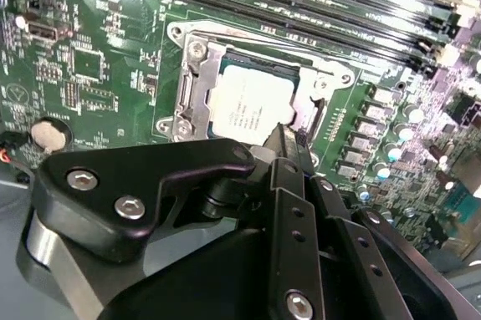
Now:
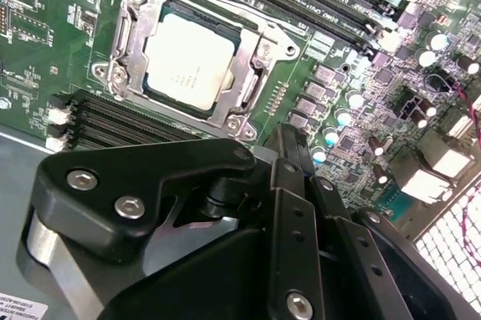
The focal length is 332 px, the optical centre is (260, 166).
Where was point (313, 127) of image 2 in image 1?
[373, 145]
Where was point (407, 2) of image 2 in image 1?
[459, 16]
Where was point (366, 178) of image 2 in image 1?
[430, 185]
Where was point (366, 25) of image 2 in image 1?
[420, 43]
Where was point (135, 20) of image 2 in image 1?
[196, 76]
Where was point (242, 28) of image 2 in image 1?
[299, 67]
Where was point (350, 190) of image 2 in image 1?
[415, 198]
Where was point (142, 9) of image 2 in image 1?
[202, 65]
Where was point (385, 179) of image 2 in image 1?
[451, 184]
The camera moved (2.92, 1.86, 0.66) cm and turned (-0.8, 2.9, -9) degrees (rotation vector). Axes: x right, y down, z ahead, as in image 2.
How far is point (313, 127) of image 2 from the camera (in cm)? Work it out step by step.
Match in image 1: (373, 145)
Lens distortion: small
Corrected for the turn = (373, 145) rotated by (0.8, -2.9, 9) degrees = (357, 157)
Parallax in x = 357 - 313 = 44 px
Pixels from centre = 357 - 260 = 97 px
Depth = (focal length * move right - pixels from centre * move ahead) / parallax = (332 * 2.92 - 97 * 0.66) / 44 = (969.44 - 64.02) / 44 = 905.42 / 44 = 20.6 cm
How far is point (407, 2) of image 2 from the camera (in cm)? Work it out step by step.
Match in image 1: (459, 16)
Lens distortion: small
Corrected for the turn = (459, 16) rotated by (0.8, -2.9, 9) degrees = (458, 46)
Parallax in x = 458 - 407 = 51 px
Pixels from centre = 458 - 260 = 198 px
Depth = (focal length * move right - pixels from centre * move ahead) / parallax = (332 * 2.92 - 198 * 0.66) / 51 = (969.44 - 130.68) / 51 = 838.76 / 51 = 16.4 cm
